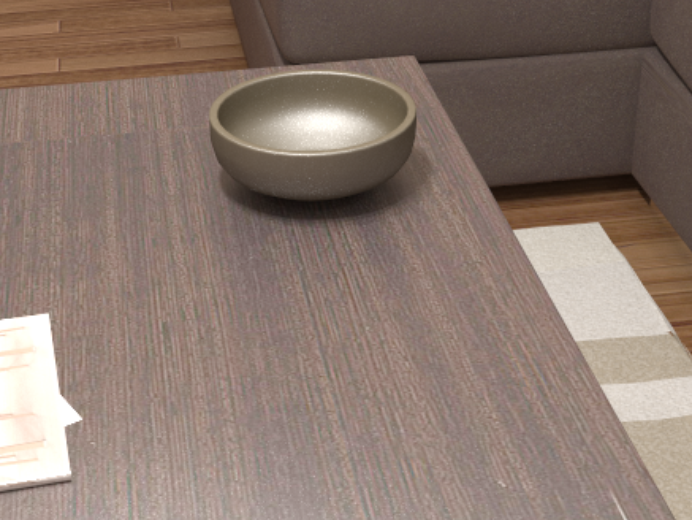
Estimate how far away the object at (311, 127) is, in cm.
150.4
